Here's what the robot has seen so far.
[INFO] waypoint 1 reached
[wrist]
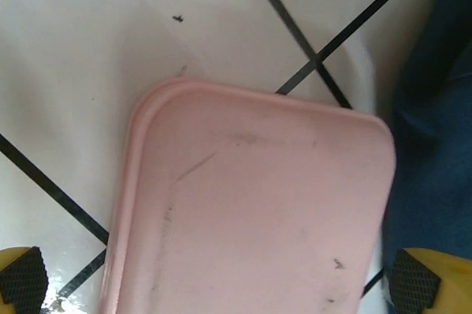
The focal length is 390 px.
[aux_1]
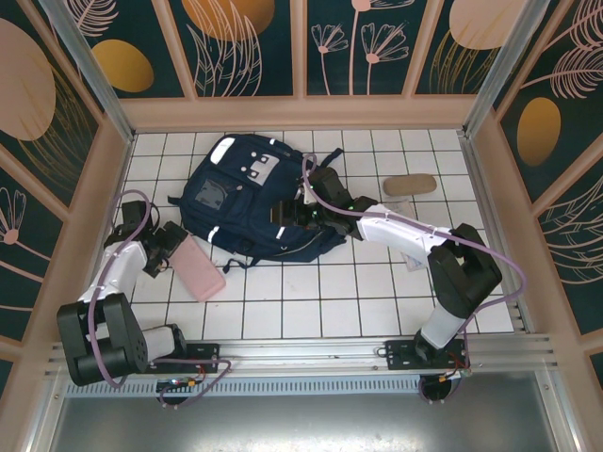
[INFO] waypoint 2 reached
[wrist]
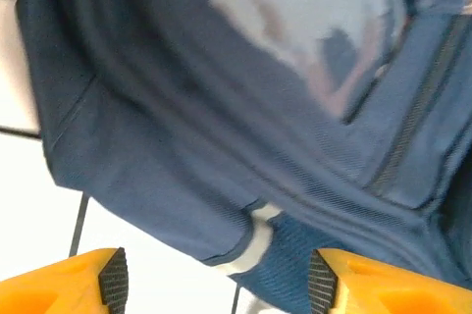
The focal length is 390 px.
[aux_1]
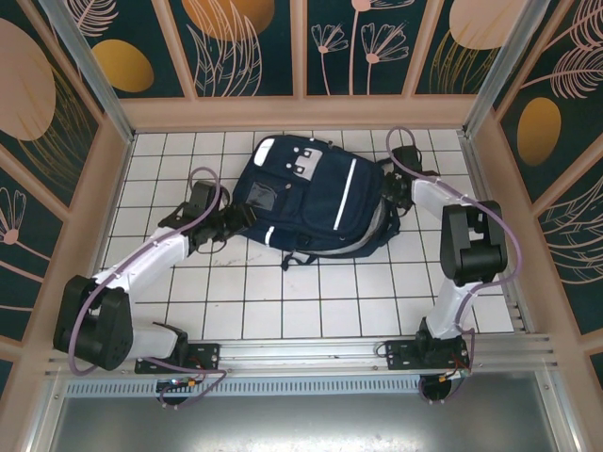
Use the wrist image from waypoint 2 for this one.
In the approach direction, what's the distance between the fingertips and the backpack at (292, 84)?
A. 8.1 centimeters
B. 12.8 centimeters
A
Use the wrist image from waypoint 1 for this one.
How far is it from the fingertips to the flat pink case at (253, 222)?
3.2 centimeters
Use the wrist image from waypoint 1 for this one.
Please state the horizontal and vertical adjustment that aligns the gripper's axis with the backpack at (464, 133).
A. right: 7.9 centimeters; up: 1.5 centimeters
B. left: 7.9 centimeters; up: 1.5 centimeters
A
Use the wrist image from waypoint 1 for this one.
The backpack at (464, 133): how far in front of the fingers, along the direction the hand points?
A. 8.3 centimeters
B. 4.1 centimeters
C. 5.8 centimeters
B
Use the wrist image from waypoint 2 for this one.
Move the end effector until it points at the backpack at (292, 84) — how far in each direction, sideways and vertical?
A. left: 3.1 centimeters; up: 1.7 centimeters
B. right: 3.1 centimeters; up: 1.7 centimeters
B
